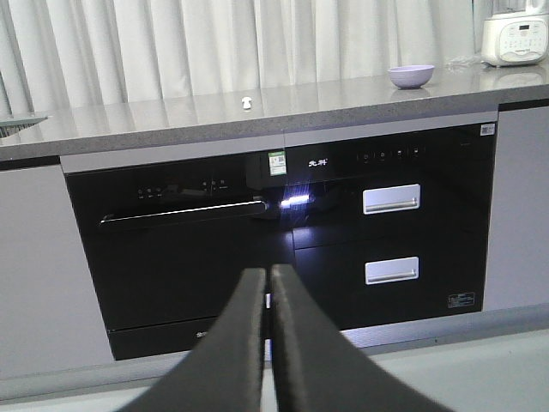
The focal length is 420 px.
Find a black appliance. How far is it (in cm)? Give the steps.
Location: (378, 219)
Edge pixels: (90, 266), (488, 218)
Size in pixels = sqrt((488 - 90)**2 + (266 - 218)**2) = 401 px
Physical size ~ 115.7 cm
Distance from the camera = focal length * physical size / size in pixels = 420 * 115.7 / 401 = 121.2 cm
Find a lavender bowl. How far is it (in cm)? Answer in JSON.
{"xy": [405, 76], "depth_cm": 124.4}
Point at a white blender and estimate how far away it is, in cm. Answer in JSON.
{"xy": [515, 30], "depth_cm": 144.1}
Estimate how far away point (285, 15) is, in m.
1.629
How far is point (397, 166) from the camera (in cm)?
119.0
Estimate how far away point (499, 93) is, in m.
1.124
